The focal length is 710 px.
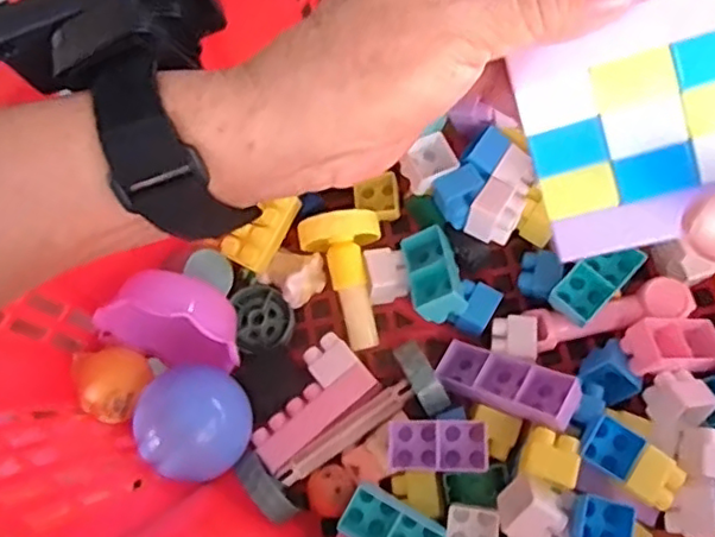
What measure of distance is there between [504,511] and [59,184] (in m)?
0.246

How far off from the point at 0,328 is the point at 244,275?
12.4 cm

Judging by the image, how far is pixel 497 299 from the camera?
1.244 ft

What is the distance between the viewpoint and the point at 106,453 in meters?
0.332

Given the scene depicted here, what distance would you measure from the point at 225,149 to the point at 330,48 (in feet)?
0.138

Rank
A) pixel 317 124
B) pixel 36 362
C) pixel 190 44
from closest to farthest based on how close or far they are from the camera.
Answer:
1. pixel 317 124
2. pixel 190 44
3. pixel 36 362

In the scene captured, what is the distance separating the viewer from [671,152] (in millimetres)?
223

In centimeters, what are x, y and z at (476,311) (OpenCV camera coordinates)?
(6.3, 2.3, 37.8)

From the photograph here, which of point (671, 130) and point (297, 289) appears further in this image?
point (297, 289)

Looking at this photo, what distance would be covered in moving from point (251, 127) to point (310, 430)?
0.657ft

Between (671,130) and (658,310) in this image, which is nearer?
(671,130)

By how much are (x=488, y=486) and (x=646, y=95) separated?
0.214 meters

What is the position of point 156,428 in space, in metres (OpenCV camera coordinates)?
(-0.098, 0.077, 0.345)

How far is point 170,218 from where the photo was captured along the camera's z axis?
229mm

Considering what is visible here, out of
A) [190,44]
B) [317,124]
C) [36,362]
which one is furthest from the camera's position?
[36,362]

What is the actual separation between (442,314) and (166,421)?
14.8 centimetres

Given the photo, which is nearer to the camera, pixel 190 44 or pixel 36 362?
pixel 190 44

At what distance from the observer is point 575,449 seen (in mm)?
332

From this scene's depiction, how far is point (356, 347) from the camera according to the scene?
38.5 cm

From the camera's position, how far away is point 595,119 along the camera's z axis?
22.7cm

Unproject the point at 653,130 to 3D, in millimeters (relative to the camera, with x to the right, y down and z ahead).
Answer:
(93, -43, 222)

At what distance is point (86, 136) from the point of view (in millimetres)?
209

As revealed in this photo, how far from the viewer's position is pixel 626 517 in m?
0.327
